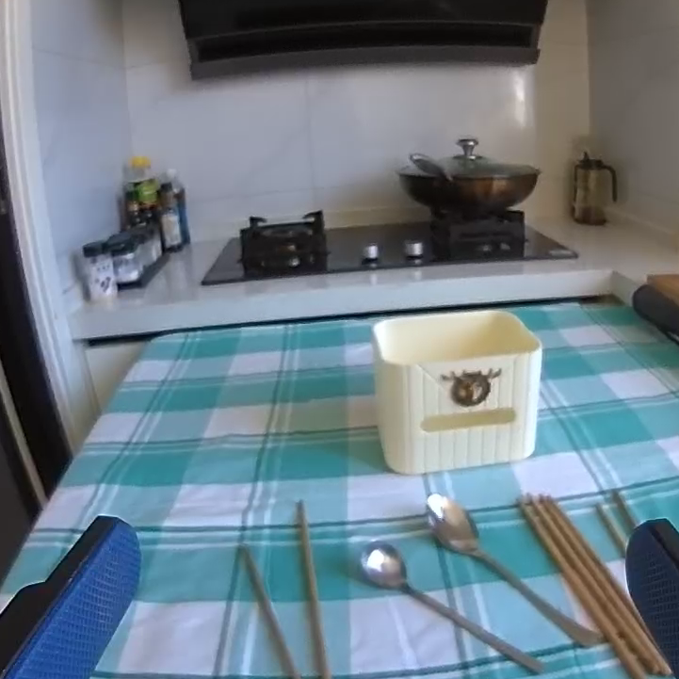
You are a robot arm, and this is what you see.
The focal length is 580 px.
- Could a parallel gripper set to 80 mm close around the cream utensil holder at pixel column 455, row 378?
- No
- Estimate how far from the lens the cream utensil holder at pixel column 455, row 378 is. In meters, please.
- 0.541 m
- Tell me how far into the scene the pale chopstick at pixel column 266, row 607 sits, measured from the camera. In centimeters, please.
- 42.3 cm
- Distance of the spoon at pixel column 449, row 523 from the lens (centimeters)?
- 48.2 cm
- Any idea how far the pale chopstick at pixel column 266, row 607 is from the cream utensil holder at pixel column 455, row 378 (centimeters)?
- 26.6 cm
